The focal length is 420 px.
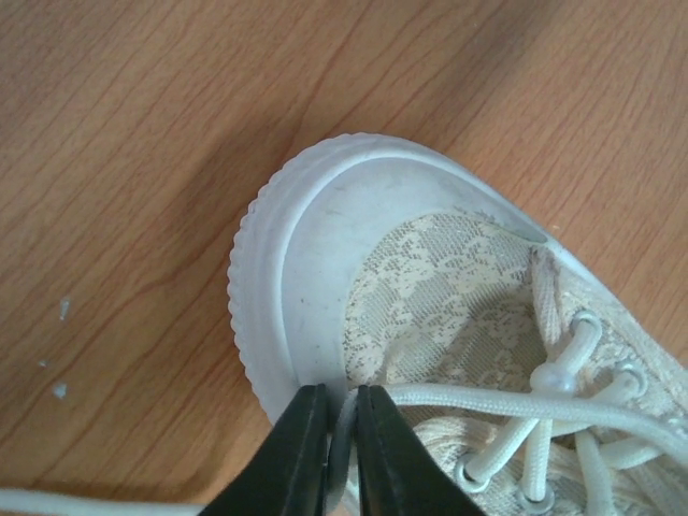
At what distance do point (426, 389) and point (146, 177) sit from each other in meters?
0.106

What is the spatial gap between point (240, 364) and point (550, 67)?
0.167 metres

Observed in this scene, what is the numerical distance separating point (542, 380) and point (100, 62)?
0.158m

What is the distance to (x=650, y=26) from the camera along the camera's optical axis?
18.2cm

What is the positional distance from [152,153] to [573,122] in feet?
0.529

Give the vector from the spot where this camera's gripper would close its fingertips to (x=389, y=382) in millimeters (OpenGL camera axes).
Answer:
(11, 5, -8)

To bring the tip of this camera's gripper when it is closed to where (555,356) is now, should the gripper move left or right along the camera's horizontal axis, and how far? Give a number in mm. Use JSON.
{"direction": "right", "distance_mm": 53}

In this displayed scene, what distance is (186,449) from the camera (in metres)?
0.131

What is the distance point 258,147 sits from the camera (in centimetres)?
14.2

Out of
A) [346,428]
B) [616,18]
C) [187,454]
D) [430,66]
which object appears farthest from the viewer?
[616,18]

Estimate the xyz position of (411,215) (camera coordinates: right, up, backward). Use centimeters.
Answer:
(1.8, 1.1, -10.5)

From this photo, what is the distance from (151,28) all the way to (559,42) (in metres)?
0.157

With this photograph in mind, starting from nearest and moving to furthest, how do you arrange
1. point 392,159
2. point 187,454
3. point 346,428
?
point 346,428, point 392,159, point 187,454

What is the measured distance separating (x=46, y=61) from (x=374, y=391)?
0.458 feet

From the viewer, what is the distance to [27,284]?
12.5cm

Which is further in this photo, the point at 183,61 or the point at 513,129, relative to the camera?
the point at 513,129

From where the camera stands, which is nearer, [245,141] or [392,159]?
[392,159]

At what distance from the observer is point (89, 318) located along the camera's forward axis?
0.420 ft

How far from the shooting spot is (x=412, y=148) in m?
0.116

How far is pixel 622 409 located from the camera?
9.8 cm

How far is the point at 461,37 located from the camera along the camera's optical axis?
0.162 meters

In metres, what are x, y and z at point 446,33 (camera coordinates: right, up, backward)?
(0.041, 0.087, -0.161)

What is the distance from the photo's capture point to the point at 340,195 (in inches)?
4.03

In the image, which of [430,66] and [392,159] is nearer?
[392,159]

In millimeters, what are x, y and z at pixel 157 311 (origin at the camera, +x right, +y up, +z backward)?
(-58, -16, -132)

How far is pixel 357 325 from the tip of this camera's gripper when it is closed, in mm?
20

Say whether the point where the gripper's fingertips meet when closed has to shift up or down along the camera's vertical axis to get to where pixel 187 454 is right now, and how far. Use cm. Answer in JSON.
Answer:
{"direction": "down", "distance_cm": 2.7}
